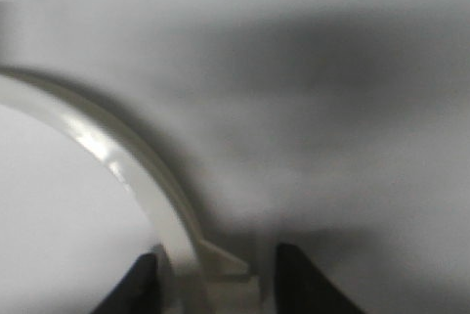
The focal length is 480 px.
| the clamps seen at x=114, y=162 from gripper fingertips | 4 cm |
